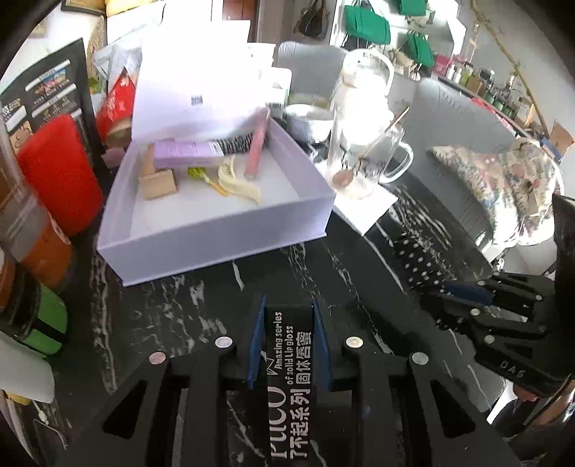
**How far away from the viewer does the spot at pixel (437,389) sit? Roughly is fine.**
Its depth is about 5 centimeters.

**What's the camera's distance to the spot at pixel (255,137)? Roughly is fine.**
Estimated at 28 centimeters.

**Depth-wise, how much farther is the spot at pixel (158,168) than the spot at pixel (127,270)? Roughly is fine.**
6 centimeters farther.

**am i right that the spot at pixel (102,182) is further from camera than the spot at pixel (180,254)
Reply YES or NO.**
YES

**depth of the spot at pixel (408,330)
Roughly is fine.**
18 centimeters from the camera.

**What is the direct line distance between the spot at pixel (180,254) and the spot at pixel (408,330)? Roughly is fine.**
About 22 centimeters, straight-line.

